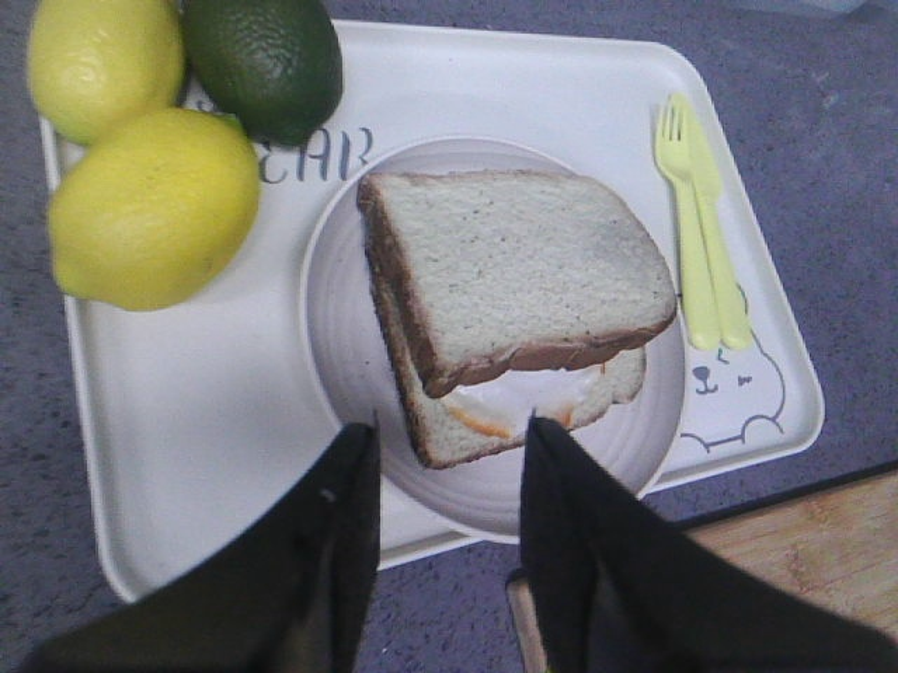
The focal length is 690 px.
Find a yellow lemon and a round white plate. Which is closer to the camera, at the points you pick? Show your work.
Yellow lemon: at (155, 211), depth ~ 24.2 cm
Round white plate: at (474, 497), depth ~ 30.9 cm
Compare the depths: 24.2 < 30.9
Closer: yellow lemon
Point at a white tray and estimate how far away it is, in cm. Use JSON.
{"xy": [204, 417], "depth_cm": 28.1}
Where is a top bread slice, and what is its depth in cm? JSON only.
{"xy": [512, 269], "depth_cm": 30.3}
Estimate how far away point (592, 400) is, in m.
0.332
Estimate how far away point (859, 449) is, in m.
0.417
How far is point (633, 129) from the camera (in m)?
0.425
